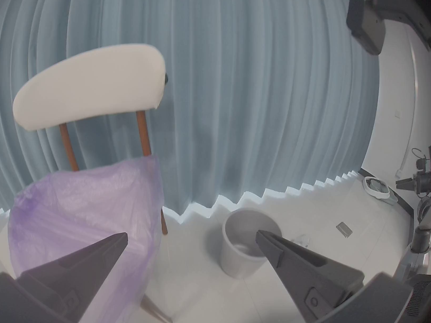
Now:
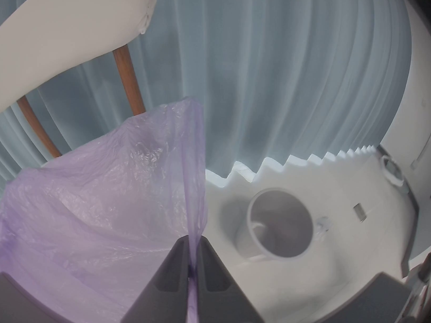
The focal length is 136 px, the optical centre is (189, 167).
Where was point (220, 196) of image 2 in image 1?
[206, 224]
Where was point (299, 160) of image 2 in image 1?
[276, 193]
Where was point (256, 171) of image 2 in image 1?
[236, 202]
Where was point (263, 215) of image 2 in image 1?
[242, 236]
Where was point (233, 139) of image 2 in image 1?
[214, 175]
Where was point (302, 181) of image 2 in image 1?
[280, 210]
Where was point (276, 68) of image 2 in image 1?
[243, 120]
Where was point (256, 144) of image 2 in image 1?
[234, 180]
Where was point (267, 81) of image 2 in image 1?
[237, 130]
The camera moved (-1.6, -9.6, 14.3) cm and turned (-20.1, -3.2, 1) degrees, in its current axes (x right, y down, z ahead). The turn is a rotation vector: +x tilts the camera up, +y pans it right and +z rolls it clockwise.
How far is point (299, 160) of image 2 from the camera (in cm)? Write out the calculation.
In image 1: (276, 193)
Lens distortion: too large to triangulate
Depth ≈ 81.0 cm
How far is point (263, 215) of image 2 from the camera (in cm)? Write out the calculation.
In image 1: (242, 236)
Lens distortion: too large to triangulate
Depth ≈ 54.6 cm
